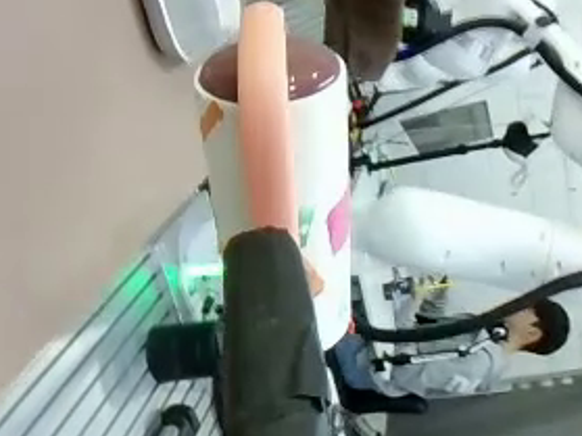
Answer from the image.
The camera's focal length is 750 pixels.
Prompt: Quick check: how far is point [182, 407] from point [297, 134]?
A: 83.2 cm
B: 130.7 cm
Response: A: 83.2 cm

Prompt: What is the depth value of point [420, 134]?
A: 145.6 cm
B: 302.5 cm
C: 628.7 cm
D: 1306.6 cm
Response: B: 302.5 cm

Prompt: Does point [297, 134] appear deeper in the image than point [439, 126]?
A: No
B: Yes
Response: A: No

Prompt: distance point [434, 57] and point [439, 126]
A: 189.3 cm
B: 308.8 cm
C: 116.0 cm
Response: A: 189.3 cm

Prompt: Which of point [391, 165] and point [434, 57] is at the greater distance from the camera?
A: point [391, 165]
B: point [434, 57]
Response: A: point [391, 165]

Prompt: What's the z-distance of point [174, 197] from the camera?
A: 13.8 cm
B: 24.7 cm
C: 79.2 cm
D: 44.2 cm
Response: C: 79.2 cm

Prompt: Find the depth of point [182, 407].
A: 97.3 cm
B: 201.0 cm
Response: A: 97.3 cm

